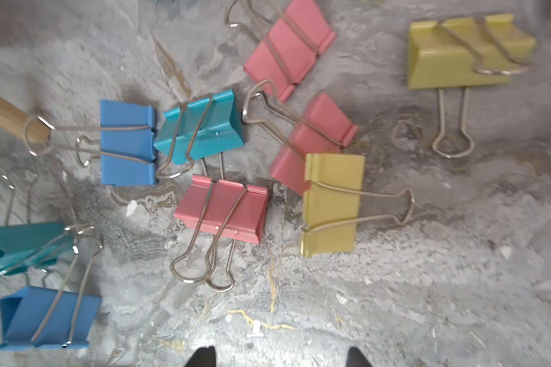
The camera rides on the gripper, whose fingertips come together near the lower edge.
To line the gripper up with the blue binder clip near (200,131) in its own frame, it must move 1.9 inches up.
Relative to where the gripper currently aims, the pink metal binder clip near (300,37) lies 0.4 inches right and 3.8 inches up.
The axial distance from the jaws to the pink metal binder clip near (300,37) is 4.8 inches.
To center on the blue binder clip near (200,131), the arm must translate left.
